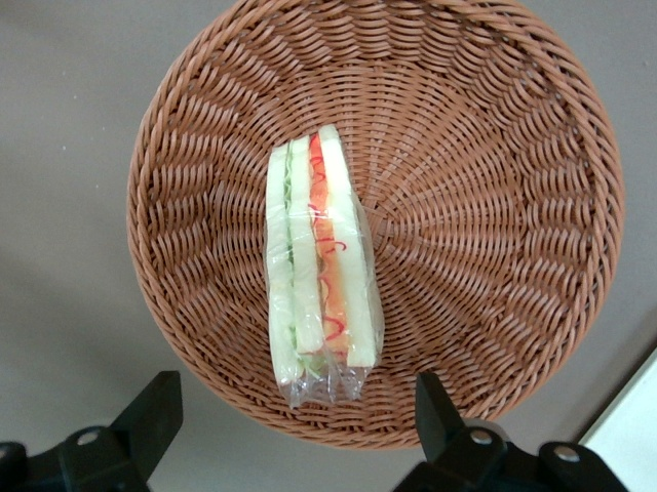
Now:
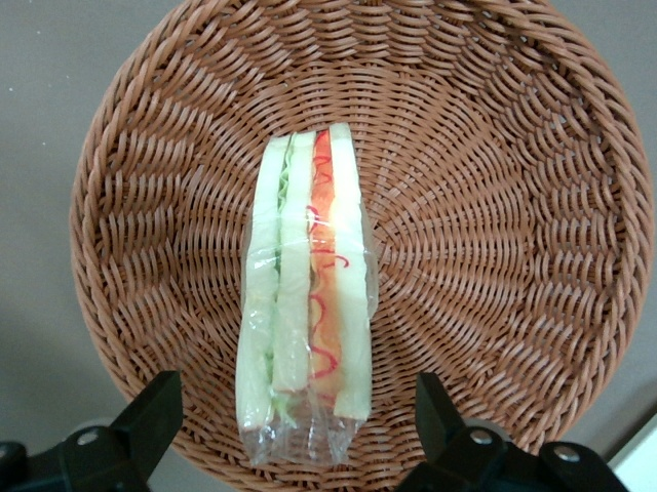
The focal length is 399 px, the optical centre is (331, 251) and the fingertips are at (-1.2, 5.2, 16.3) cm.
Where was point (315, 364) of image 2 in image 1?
[327, 330]
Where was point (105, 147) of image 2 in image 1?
[143, 184]
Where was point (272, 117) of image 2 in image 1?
[271, 129]
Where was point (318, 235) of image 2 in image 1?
[320, 227]
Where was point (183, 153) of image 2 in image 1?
[205, 173]
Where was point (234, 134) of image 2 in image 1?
[243, 150]
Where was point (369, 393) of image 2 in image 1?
[374, 345]
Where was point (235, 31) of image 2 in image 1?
[226, 67]
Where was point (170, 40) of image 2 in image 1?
[176, 88]
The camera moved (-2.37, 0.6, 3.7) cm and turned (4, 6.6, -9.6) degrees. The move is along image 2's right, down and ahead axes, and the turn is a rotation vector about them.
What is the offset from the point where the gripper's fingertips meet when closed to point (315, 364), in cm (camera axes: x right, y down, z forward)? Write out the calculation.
Match in image 1: (327, 330)
Lens distortion: small
Without the rotation = (327, 330) rotated by (-4, -6.6, 9.6) degrees = (265, 354)
Shift in x = 265 - 315 = -50 px
Pixels from centre = 265 - 331 = -66 px
Depth = (focal length · move right - pixels from centre · move ahead) / shift = (399 · (-2.37) - (-66) · 3.7) / (-50) = (-945.63 - (-244.2)) / (-50) = -701.43 / (-50) = 14.0 cm
Right of the camera = (x - centre x) · depth / focal length = (315 - 331) · 14.0 / 399 = -0.6 cm
Down from the camera = (y - centre y) · depth / focal length = (364 - 251) · 14.0 / 399 = 4.0 cm
Offset = (right, down, depth) - fingertips = (-0.6, 4.0, 14.0) - (-1.2, 5.2, 16.3) = (0.6, -1.2, -2.3) cm
Between the fingers? maybe
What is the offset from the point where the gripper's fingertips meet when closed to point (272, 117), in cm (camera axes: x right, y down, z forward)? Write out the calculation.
Match in image 1: (271, 129)
Lens distortion: small
Without the rotation = (271, 129) rotated by (-4, -6.6, 9.6) degrees = (244, 144)
Shift in x = 244 - 272 = -28 px
Pixels from centre = 244 - 331 = -87 px
Depth = (focal length · move right - pixels from centre · move ahead) / shift = (399 · (-2.37) - (-87) · 3.7) / (-28) = (-945.63 - (-321.9)) / (-28) = -623.73 / (-28) = 22.3 cm
Right of the camera = (x - centre x) · depth / focal length = (272 - 331) · 22.3 / 399 = -3.3 cm
Down from the camera = (y - centre y) · depth / focal length = (117 - 251) · 22.3 / 399 = -7.5 cm
Offset = (right, down, depth) - fingertips = (-3.3, -7.5, 22.3) - (-1.2, 5.2, 16.3) = (-2.1, -12.7, 6.0) cm
Between the fingers? no
